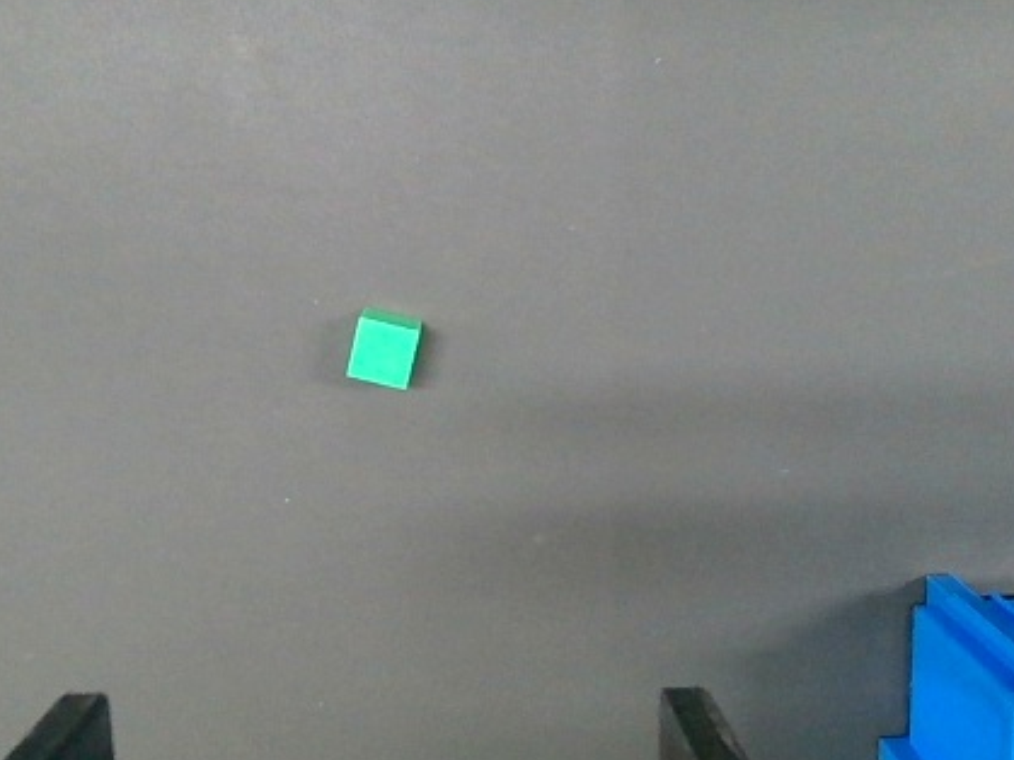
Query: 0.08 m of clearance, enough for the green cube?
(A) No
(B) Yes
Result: (B)
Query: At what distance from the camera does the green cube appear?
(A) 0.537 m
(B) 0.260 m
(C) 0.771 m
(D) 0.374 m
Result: (A)
